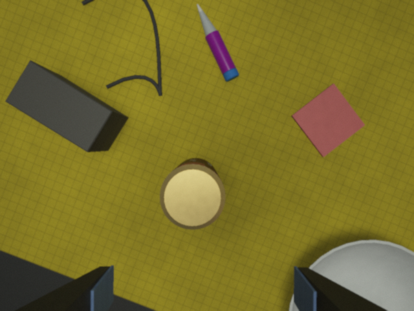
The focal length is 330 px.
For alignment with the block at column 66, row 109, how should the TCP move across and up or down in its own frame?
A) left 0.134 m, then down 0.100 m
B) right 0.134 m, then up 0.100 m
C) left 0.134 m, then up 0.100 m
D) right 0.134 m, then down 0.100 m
C

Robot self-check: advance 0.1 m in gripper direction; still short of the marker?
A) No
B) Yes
B

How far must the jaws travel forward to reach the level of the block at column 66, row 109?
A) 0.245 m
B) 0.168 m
B

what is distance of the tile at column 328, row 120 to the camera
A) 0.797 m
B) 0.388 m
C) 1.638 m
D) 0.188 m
B

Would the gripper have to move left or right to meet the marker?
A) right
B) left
A

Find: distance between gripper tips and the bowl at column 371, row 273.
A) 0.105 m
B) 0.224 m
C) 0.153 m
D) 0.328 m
D

